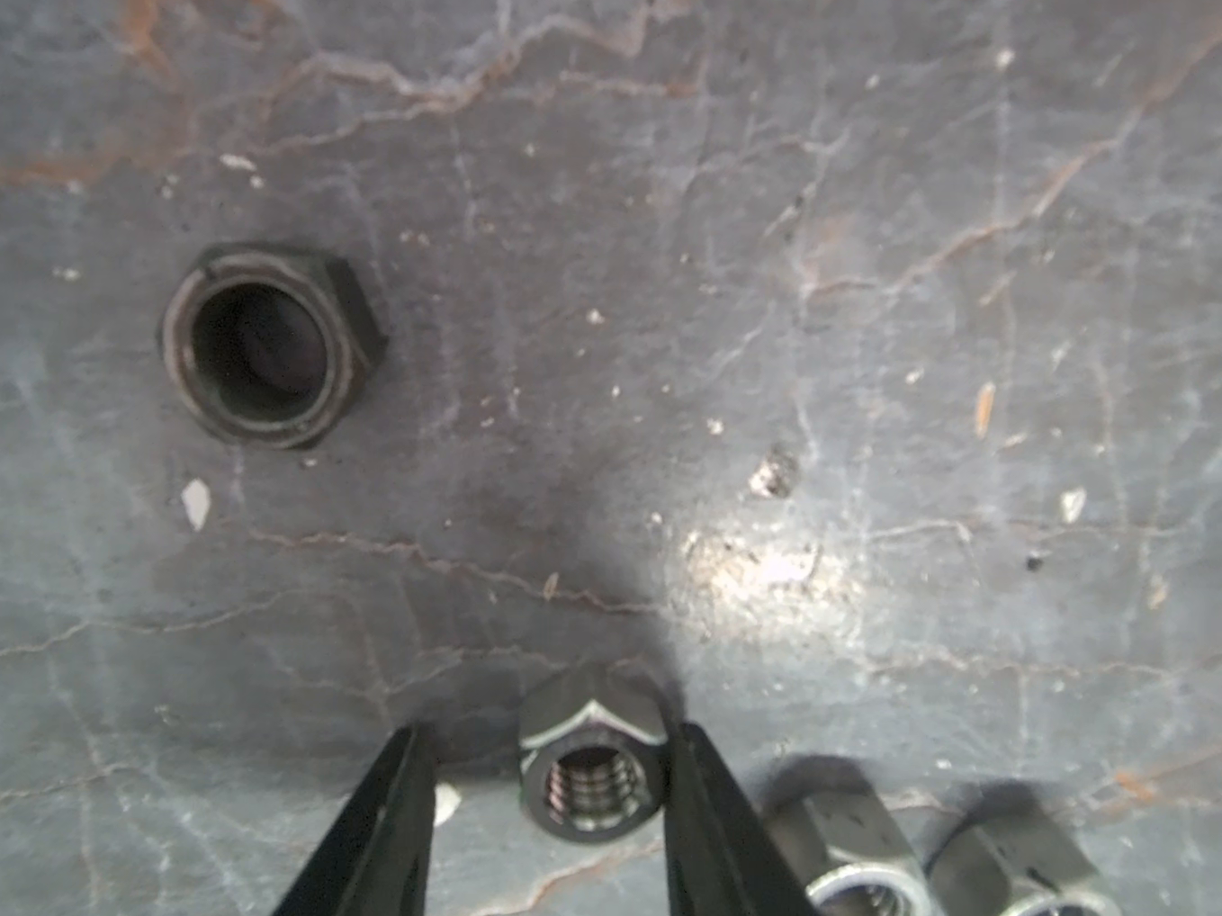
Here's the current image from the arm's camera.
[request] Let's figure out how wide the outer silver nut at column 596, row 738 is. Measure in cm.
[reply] 2.2
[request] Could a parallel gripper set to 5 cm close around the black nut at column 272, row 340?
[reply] yes
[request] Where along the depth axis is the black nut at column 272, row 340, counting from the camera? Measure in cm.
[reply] 7.7
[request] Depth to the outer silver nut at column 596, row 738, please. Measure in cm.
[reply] 8.8
